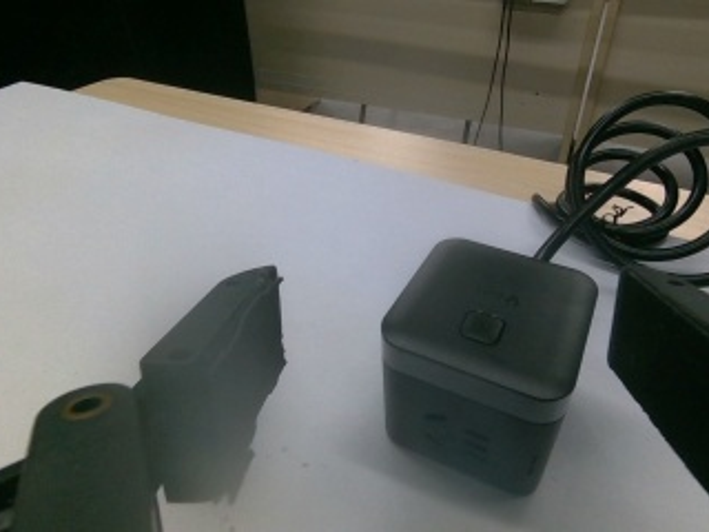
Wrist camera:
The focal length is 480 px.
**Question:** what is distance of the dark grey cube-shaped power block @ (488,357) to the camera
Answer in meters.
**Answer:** 0.140

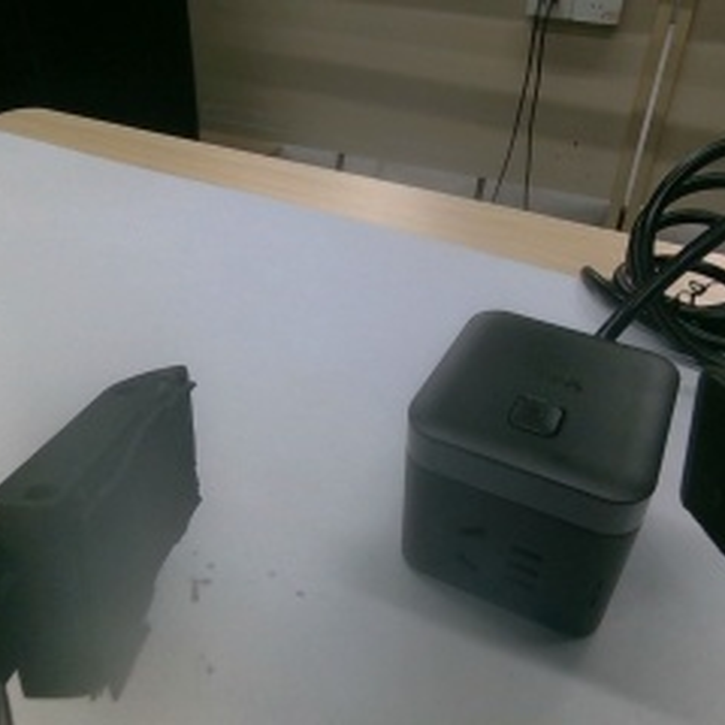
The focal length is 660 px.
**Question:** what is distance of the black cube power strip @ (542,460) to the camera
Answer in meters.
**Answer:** 0.149

